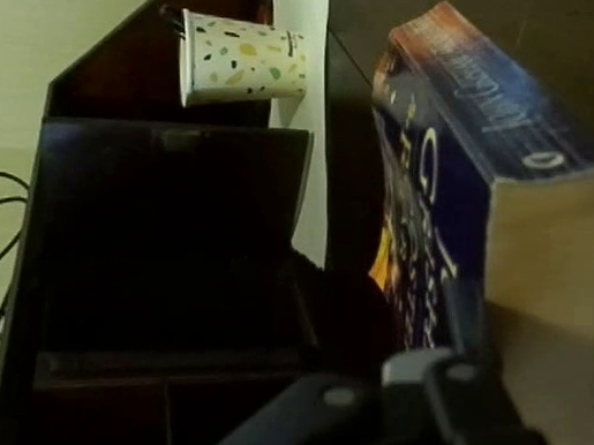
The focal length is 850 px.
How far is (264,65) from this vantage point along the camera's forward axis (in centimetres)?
77.0

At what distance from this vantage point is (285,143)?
0.766 meters

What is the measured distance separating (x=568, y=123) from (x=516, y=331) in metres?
0.043

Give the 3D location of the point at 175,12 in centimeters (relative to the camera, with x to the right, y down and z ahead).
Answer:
(-15.5, -27.5, 113.5)

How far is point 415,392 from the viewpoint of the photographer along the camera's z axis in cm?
12.7

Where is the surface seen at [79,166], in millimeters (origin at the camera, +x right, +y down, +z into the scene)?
(-182, -47, 746)

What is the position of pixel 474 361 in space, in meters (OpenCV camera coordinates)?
(0.028, 0.022, 0.129)

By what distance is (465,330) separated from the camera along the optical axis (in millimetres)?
142

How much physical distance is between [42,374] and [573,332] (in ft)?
1.854

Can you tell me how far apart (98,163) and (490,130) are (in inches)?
24.29

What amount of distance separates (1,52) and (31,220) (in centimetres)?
82.4

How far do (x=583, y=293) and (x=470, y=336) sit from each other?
27mm

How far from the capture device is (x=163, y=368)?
68.2 centimetres

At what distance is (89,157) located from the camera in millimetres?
741

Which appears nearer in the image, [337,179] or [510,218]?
[510,218]

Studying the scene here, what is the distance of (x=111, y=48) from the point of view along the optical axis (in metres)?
1.142

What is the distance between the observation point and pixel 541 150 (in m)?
0.154

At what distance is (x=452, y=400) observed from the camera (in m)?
0.118

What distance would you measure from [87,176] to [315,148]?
198mm
